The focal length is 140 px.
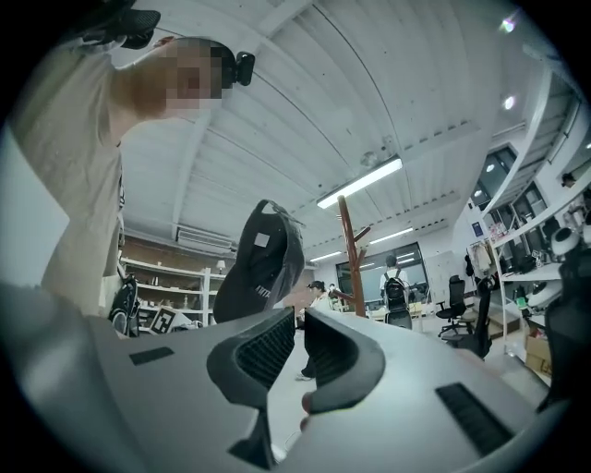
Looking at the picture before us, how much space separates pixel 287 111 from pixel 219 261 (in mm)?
3397

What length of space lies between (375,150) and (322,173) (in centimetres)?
76.2

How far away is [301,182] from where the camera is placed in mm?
1993

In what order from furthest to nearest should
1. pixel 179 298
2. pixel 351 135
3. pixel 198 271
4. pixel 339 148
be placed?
pixel 198 271, pixel 179 298, pixel 339 148, pixel 351 135

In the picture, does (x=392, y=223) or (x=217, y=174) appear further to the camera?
(x=392, y=223)

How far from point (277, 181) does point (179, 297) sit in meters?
3.35

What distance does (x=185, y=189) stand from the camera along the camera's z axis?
1.60 meters

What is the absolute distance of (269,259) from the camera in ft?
1.01

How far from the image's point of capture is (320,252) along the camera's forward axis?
4767 mm

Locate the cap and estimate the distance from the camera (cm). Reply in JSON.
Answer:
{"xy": [263, 263], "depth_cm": 30.5}

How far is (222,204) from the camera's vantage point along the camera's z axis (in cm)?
230.4

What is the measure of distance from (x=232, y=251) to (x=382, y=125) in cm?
416.7

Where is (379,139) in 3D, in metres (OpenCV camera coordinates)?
(0.950, -1.187, 1.308)

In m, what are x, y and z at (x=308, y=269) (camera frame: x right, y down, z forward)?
(0.382, 1.258, 5.709)

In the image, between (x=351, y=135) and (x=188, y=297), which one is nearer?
(x=351, y=135)

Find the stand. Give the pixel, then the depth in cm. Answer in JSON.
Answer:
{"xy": [354, 260], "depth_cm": 45.3}

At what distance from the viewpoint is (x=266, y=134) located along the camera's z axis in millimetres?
1274

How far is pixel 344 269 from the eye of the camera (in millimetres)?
4910

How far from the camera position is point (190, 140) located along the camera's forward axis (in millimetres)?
985
